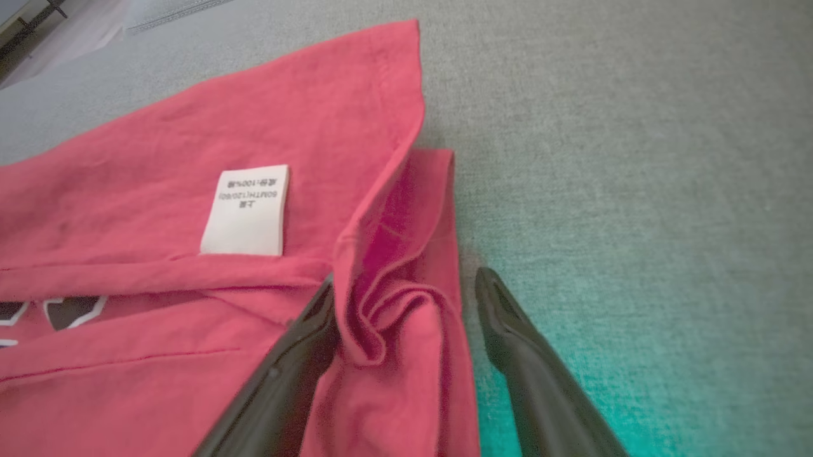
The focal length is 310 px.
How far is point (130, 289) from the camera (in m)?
0.11
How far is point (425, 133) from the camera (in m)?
0.13
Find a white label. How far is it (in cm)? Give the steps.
Location: (246, 211)
Opposite edges: (243, 254), (245, 169)
Size in the image = sqrt((245 - 243)^2 + (254 - 169)^2) = 85 px
Actual size ≈ 3.2 cm
Depth = focal length * actual size / size in the image = 310 * 3.2 / 85 = 11.7 cm
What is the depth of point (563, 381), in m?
0.07
